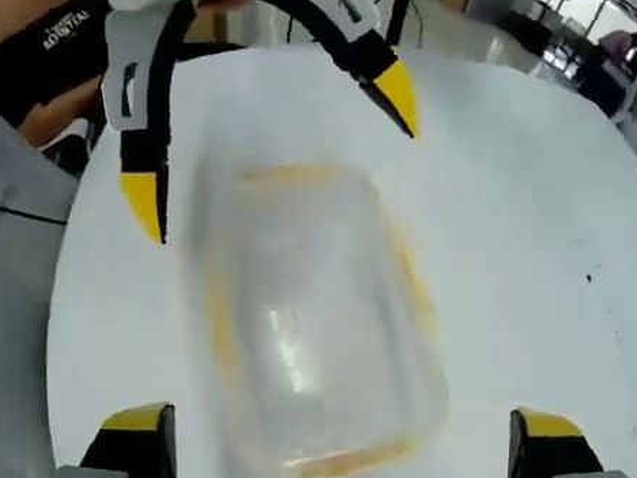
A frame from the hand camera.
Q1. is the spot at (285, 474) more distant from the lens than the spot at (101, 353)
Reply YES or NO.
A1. NO

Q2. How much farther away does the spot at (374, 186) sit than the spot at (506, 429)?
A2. roughly 117 millimetres

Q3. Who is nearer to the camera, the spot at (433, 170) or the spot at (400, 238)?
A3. the spot at (400, 238)

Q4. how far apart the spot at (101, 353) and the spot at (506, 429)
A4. roughly 343 millimetres

